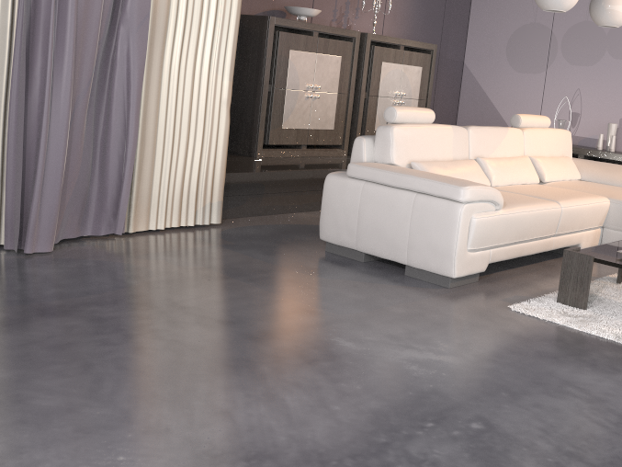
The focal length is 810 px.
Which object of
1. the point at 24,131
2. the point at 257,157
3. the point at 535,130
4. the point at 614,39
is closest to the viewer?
the point at 24,131

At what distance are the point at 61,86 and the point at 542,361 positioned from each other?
2503 millimetres

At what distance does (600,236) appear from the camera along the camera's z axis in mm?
5344

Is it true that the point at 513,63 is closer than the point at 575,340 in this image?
No

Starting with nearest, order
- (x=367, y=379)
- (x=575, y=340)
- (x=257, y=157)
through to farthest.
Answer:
(x=367, y=379) < (x=575, y=340) < (x=257, y=157)

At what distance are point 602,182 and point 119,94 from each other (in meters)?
3.63

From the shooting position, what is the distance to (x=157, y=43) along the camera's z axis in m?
4.44

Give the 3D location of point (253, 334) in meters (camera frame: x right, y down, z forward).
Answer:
(-0.22, 0.38, 3.16)

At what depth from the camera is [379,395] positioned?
8.83ft

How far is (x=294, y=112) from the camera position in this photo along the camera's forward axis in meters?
6.40

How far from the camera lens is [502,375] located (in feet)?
9.76

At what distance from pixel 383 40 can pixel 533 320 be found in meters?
3.95

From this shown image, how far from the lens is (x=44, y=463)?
2.09m

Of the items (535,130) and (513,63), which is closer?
(535,130)

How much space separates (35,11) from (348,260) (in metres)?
2.03

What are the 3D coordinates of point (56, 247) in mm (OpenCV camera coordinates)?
(-1267, 66, 4159)

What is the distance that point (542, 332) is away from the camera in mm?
3542

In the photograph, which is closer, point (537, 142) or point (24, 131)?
point (24, 131)

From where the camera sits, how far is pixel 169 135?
4.63m

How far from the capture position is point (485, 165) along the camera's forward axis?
5166 mm

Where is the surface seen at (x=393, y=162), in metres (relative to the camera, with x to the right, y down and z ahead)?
(0.47, -0.40, 4.59)

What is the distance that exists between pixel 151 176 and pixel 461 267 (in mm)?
1803

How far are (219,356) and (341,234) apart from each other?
1754 millimetres
